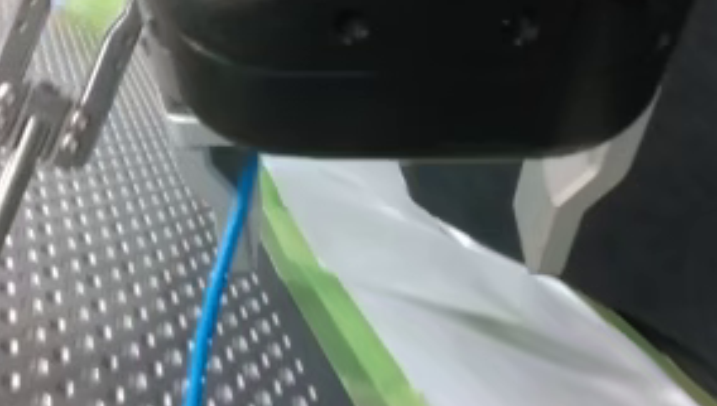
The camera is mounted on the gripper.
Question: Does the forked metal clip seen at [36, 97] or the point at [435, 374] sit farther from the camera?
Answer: point at [435, 374]

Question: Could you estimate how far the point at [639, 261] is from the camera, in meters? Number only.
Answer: 0.802

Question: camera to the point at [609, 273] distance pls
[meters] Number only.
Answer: 0.818

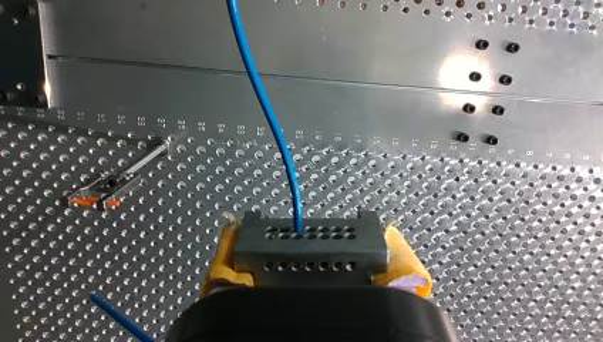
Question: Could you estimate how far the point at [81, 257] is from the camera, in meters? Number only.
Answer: 0.479

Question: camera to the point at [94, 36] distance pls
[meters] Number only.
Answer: 0.407

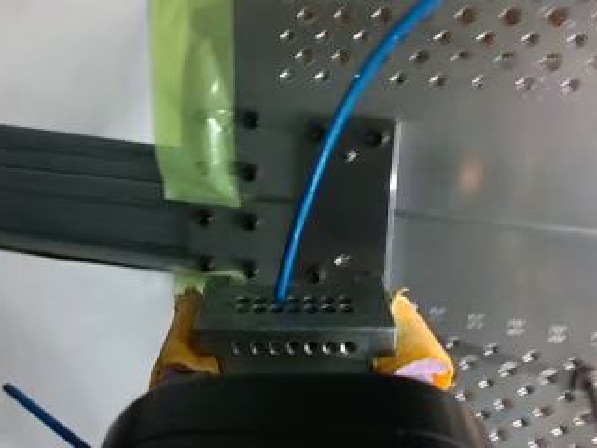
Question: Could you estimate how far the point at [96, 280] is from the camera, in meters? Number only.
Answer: 0.377

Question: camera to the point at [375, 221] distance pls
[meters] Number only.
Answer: 0.305

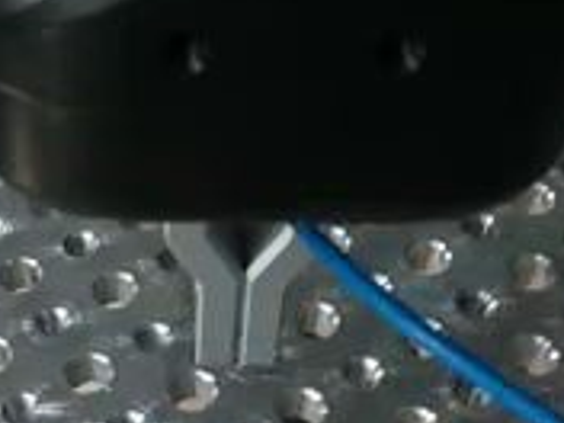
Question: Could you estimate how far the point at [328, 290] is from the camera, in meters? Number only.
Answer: 0.194

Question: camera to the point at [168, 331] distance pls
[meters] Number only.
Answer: 0.185

